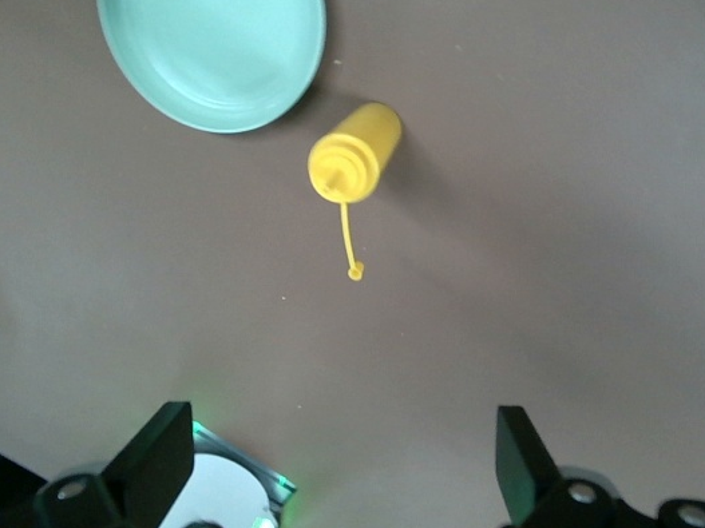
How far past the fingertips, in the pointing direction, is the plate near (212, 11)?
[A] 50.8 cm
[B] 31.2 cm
B

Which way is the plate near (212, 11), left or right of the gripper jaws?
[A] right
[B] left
B

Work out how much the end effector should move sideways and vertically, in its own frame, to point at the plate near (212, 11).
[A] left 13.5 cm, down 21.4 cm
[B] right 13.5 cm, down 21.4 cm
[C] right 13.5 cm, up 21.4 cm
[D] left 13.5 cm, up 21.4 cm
D

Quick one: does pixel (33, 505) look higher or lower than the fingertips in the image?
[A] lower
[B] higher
A

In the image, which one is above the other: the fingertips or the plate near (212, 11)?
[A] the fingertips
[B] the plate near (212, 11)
B

